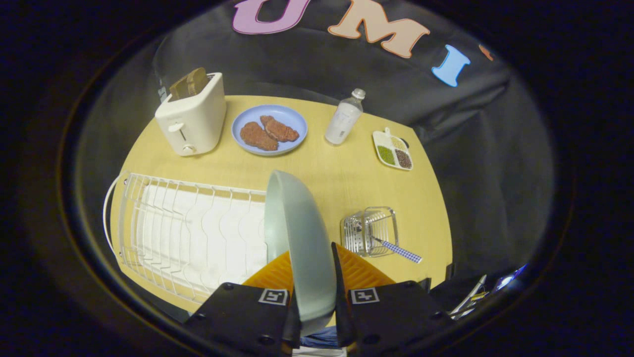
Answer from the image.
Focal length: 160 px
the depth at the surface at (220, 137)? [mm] That's 371 mm.
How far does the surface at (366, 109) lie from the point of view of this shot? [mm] 703 mm, roughly.
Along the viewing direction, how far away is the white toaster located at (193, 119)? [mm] That's 225 mm.
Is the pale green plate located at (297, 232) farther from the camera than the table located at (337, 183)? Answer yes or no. No
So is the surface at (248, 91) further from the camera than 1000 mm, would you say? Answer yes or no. No
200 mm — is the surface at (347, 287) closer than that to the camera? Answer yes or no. Yes
